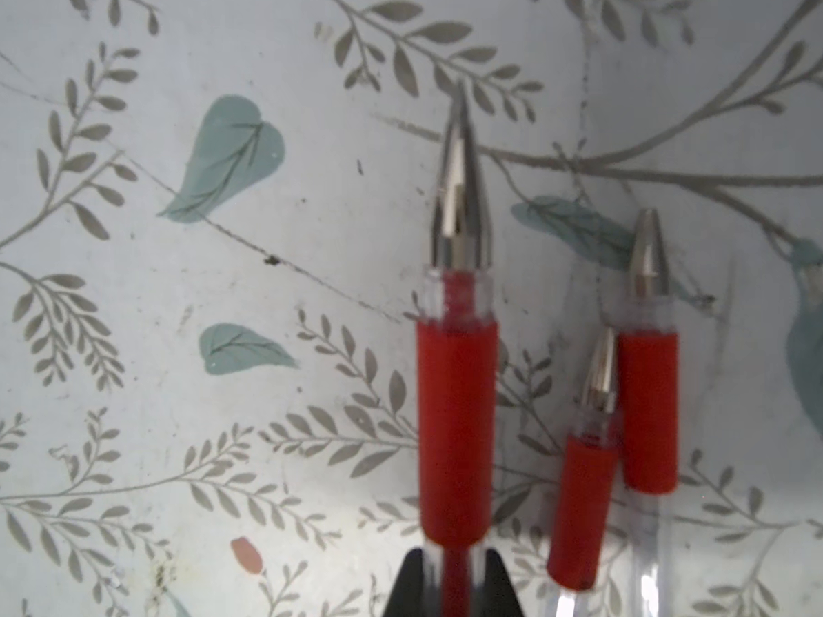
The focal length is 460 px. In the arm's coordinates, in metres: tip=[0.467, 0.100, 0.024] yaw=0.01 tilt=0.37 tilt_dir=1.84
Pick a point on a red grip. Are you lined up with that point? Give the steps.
Red grip: at (647, 351)
Going straight down, the gripper lands at: (466, 545)
Offset right in the picture ≈ 0.034 m
Offset up in the picture ≈ 0.045 m
Picture right, in the arm's axes = (cos(yaw), sin(yaw)) = (cos(0.01), sin(0.01)) = (1.000, 0.010)
Picture up, in the arm's axes = (-sin(yaw), cos(yaw)) = (-0.010, 1.000)
Move = offset right * picture right + offset up * picture up = 0.034 * (1.000, 0.010) + 0.045 * (-0.010, 1.000) = (0.034, 0.045) m
Target = tip + move = (0.467, 0.100) + (0.034, 0.045) = (0.501, 0.145) m
Length of the move = sqrt(0.034^2 + 0.045^2) = 0.056 m
Lined up (within 0.02 m)? 0.056 >= 0.02, so no
